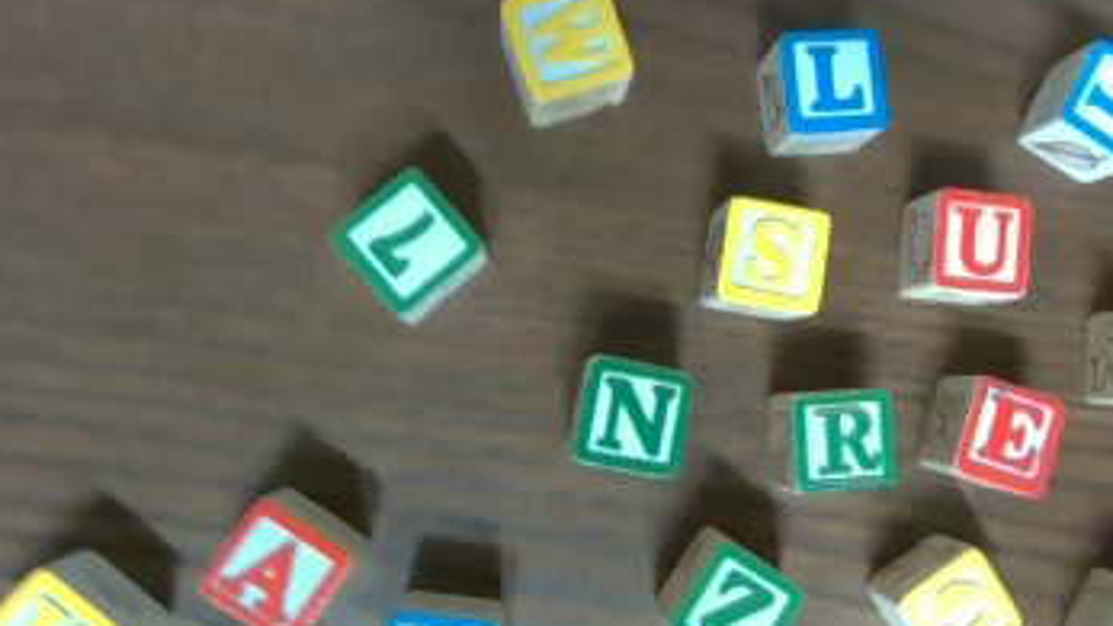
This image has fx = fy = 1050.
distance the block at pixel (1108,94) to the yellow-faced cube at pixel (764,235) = 11.8 centimetres
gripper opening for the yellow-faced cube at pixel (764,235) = 3.3 centimetres
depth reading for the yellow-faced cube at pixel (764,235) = 29.8 centimetres
